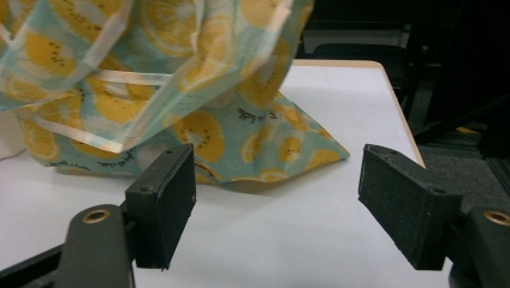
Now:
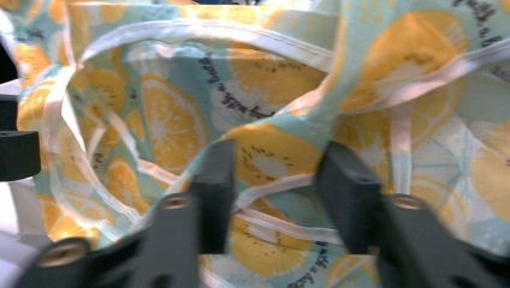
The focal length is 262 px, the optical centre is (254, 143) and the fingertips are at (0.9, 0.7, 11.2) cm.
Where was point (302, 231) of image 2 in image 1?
[142, 77]
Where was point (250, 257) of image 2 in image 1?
[111, 111]
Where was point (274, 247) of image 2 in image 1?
[130, 102]
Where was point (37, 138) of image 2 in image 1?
out of view
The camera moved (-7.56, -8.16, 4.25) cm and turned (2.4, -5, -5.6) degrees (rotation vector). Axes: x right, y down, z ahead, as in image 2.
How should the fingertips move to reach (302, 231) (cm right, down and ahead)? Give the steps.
Match in image 1: (142, 77)
Lens distortion: small
With the camera's turn undone = (142, 77) rotated by (-2.4, 5, 5.6) degrees = (175, 81)
Parallax in y = 81 − 231 = -150 px
Pixels from centre = 81 − 143 = -62 px
Depth = (focal length × move down − pixels from centre × move ahead) ÷ parallax = (262 × (-8.16) − (-62) × 4.25) ÷ (-150) = (-2137.92 − (-263.5)) ÷ (-150) = -1874.42 ÷ (-150) = 12.5 cm
Right of the camera = (x − centre x) × depth ÷ focal length = (302 − 254) × 12.5 ÷ 262 = 2.3 cm
Down from the camera = (y − centre y) × depth ÷ focal length = (231 − 143) × 12.5 ÷ 262 = 4.2 cm
Offset = (right, down, depth) − fingertips = (2.3, 4.2, 12.5) − (0.9, 0.7, 11.2) = (1.4, 3.5, 1.3) cm
Between the fingers? no
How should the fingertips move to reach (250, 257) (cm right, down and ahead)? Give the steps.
Match in image 1: (111, 111)
Lens distortion: small
With the camera's turn undone = (111, 111) rotated by (-2.4, 5, 5.6) degrees = (143, 111)
Parallax in y = 111 − 257 = -146 px
Pixels from centre = 111 − 143 = -32 px
Depth = (focal length × move down − pixels from centre × move ahead) ÷ parallax = (262 × (-8.16) − (-32) × 4.25) ÷ (-146) = (-2137.92 − (-136)) ÷ (-146) = -2001.92 ÷ (-146) = 13.7 cm
Right of the camera = (x − centre x) × depth ÷ focal length = (250 − 254) × 13.7 ÷ 262 = -0.2 cm
Down from the camera = (y − centre y) × depth ÷ focal length = (257 − 143) × 13.7 ÷ 262 = 6.0 cm
Offset = (right, down, depth) − fingertips = (-0.2, 6.0, 13.7) − (0.9, 0.7, 11.2) = (-1.1, 5.3, 2.5) cm
Between the fingers? no
